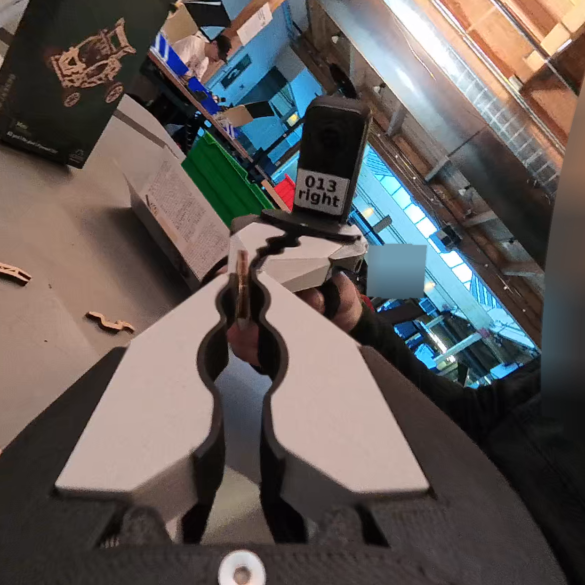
Of the dark kit box at pixel (85,33) and the white box at pixel (179,213), the camera is closer to the dark kit box.
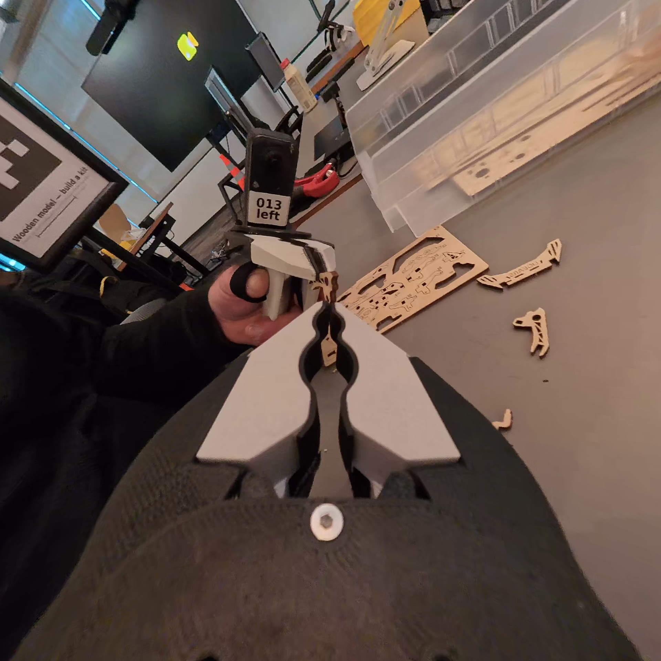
Of the spot at pixel (358,251) and the spot at pixel (584,93), the camera is closer to the spot at pixel (584,93).
